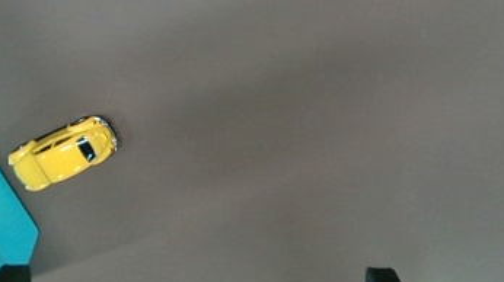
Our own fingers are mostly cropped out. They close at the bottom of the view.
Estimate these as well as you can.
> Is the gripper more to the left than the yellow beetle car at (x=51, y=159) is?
Nope
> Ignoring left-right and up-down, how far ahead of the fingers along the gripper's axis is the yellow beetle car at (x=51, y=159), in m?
0.313 m
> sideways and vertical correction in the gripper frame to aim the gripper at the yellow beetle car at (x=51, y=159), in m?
Left 0.148 m and down 0.046 m
